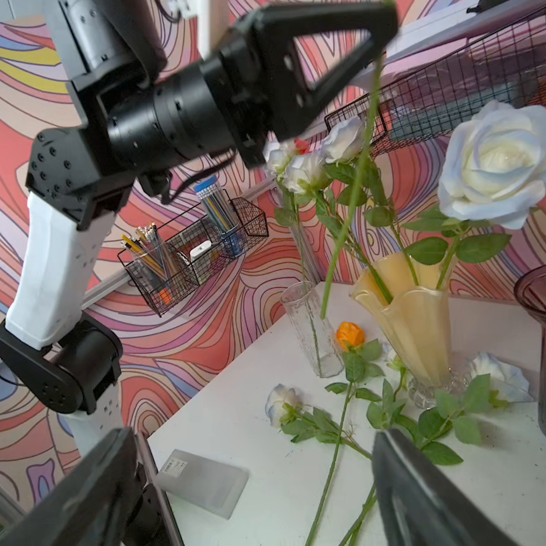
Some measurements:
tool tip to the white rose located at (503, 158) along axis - 16.9 cm
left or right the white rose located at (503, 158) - right
